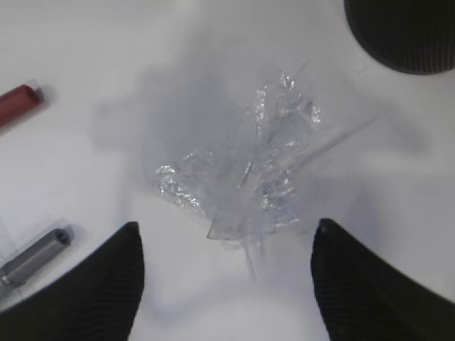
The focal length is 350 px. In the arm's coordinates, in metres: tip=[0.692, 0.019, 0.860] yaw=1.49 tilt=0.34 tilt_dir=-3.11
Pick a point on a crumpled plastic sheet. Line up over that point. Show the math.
Crumpled plastic sheet: pixel (249, 177)
Spot straight below the gripper: (227, 195)
Offset right in the picture ≈ 0.011 m
Offset up in the picture ≈ 0.009 m
Picture right, in the arm's axes = (cos(yaw), sin(yaw)) = (cos(1.49), sin(1.49)) = (0.081, 0.997)
Picture up, in the arm's axes = (-sin(yaw), cos(yaw)) = (-0.997, 0.081)
Move = offset right × picture right + offset up × picture up = 0.011 × (0.081, 0.997) + 0.009 × (-0.997, 0.081) = (-0.008, 0.012) m
Goal = tip + move = (0.692, 0.019) + (-0.008, 0.012) = (0.684, 0.031) m
Distance to move = √((-0.008)² + 0.012²) = 0.014 m
Lined up to begin with (within 0.02 m)? 0.014 < 0.02, so yes
